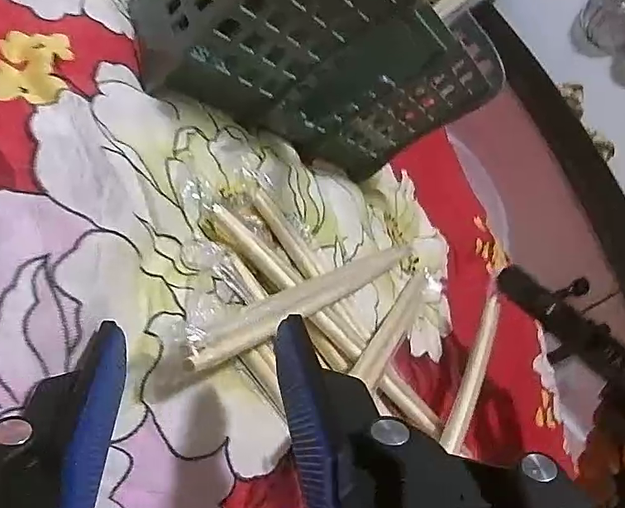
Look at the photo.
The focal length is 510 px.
What's the range from the camera to the spot at (x=21, y=349)? Measure in centimeters. Use a full sentence. Answer: From the viewpoint of this photo, the spot at (x=21, y=349) is 9.6 cm away.
At what distance from the camera does the spot at (x=485, y=174) appear? Measure in centimeters. Use a full sentence. Answer: The range from the camera to the spot at (x=485, y=174) is 62.7 cm.
Not the pixel distance, the real one: how far is the spot at (x=138, y=165) from the spot at (x=263, y=110)? Measure in centimeters. Use a full sentence. Answer: The spot at (x=263, y=110) lies at a distance from the spot at (x=138, y=165) of about 9.4 cm.
For this photo, is the spot at (x=169, y=134) or the spot at (x=138, y=165) closer to the camera? Use a full sentence. Answer: The nearer to the camera, of the spot at (x=169, y=134) and the spot at (x=138, y=165), is the spot at (x=138, y=165).
From the viewpoint of this shot, is the spot at (x=555, y=164) under 40 cm away? (Y/N) Answer: N
Find the distance between the spot at (x=555, y=164) and the spot at (x=21, y=349). Measure in centimeters. Use a full sentence. Answer: The 3D distance between the spot at (x=555, y=164) and the spot at (x=21, y=349) comes to 60.8 cm.
Which is nearer to us in this shot, the spot at (x=263, y=110) or the spot at (x=158, y=90)? Use a full sentence. Answer: When the spot at (x=263, y=110) and the spot at (x=158, y=90) are compared by distance to the camera, the closer is the spot at (x=158, y=90).
